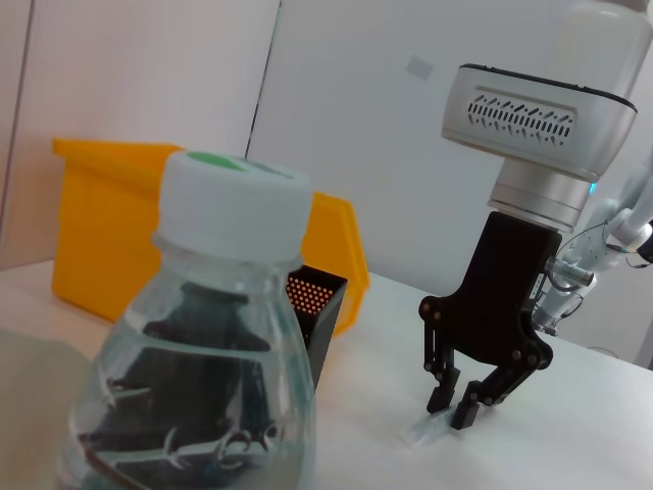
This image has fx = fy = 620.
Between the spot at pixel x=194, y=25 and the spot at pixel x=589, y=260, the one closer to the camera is the spot at pixel x=194, y=25.
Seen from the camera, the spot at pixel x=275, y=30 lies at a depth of 81 cm.
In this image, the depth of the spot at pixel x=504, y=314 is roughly 38 cm.
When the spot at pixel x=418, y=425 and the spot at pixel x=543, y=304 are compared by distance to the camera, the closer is the spot at pixel x=418, y=425.
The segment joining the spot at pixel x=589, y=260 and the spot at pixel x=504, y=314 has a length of 157 cm.
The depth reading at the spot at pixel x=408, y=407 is 45 cm.
